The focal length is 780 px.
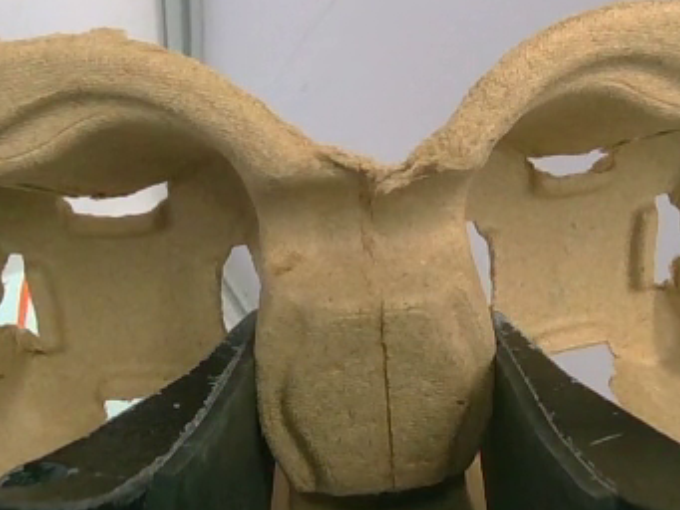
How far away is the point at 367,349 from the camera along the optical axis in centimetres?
11.6

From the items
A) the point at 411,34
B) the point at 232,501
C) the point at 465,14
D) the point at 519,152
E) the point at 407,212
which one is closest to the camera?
the point at 232,501

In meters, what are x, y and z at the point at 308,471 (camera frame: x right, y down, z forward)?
(-0.005, 0.034, 0.124)

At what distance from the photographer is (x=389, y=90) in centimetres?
46.8

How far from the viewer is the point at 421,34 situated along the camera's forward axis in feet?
1.40

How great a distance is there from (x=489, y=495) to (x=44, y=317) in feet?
0.32

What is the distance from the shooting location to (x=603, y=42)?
109mm

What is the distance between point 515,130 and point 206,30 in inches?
23.62

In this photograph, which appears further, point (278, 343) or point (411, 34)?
point (411, 34)

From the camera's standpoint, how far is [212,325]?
6.30 inches

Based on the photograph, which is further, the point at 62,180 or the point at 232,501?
the point at 62,180

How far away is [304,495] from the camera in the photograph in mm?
128

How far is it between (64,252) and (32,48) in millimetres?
57

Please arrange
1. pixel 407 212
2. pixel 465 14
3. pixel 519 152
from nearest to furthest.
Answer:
pixel 407 212 < pixel 519 152 < pixel 465 14

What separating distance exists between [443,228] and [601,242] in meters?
0.06

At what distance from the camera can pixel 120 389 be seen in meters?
0.17

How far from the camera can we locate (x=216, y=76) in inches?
4.29

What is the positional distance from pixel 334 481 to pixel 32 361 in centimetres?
7.7

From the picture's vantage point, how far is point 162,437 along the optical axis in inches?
3.48

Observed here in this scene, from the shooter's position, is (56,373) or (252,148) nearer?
(252,148)

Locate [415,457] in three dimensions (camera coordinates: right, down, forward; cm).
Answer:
(1.2, 3.2, 12.2)

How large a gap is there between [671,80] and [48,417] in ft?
0.45

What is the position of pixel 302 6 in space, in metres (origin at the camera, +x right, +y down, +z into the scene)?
(-0.025, -0.169, 0.529)
